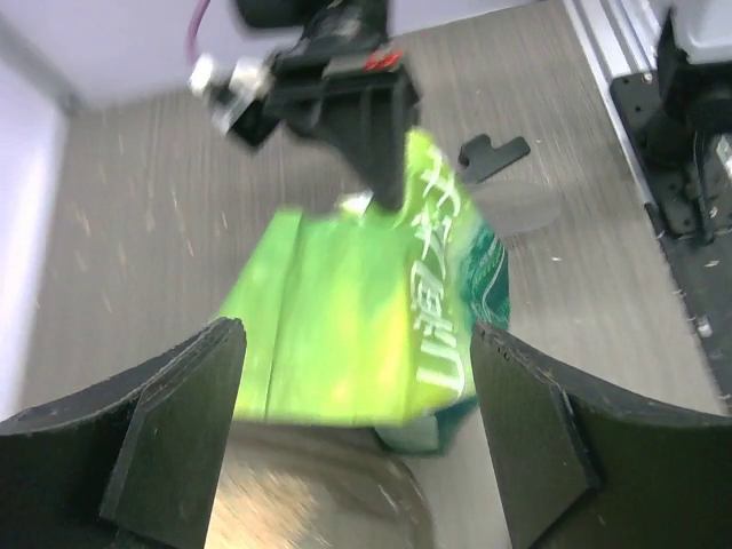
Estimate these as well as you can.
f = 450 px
Follow the gripper's pointing line: does it get within 4 cm of the green bag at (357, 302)? True or false?
False.
gripper to the smoky litter box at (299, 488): go left or go right?
Left.
The green bag: how far in front of the fingers, along the direction the hand points (cm)?
~6.8 cm.
In the approach direction, what's the distance between the fingertips and the smoky litter box (cm)?
~3.1 cm.
